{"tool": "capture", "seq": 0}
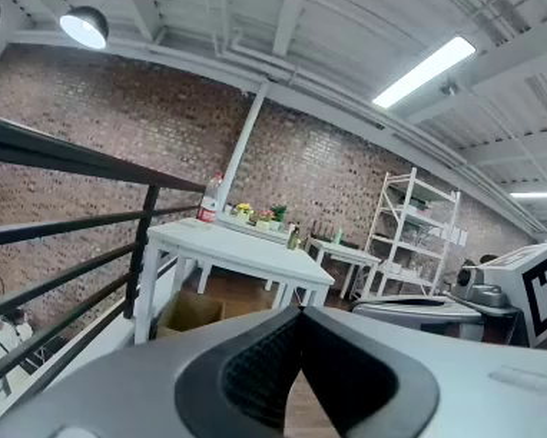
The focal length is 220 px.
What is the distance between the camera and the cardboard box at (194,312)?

About 4.3 feet.

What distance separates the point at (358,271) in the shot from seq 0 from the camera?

I'd say 9.5 feet.

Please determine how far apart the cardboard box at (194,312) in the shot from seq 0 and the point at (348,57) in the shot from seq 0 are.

I get 9.7 feet.

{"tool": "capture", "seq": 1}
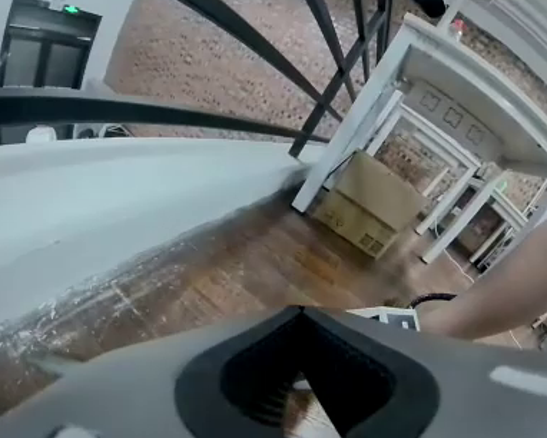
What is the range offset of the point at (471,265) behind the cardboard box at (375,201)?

Roughly 3.8 feet farther from the camera.

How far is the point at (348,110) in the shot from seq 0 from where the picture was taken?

Roughly 9.0 feet from the viewpoint.

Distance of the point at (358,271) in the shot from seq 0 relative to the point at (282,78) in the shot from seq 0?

The distance is about 9.1 feet.

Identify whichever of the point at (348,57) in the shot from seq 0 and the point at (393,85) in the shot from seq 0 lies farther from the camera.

The farther one is the point at (348,57) in the shot from seq 0.

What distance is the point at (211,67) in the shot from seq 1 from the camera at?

The depth is 8.8 feet.

